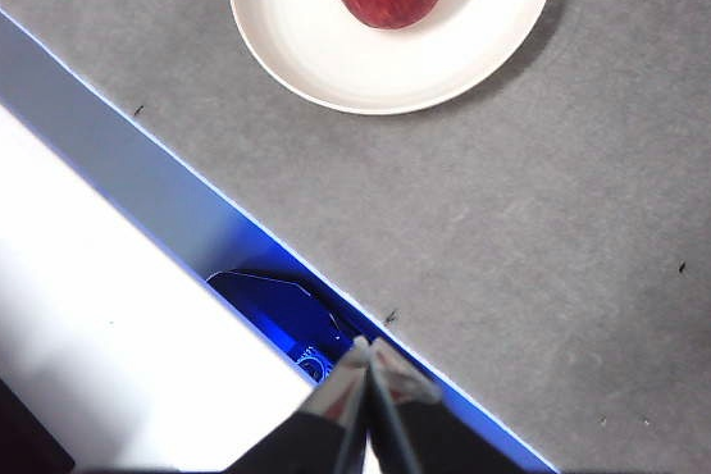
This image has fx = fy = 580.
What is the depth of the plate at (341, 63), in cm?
35.4
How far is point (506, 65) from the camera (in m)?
0.355
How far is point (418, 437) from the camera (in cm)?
8.9
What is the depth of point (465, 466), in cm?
8.0
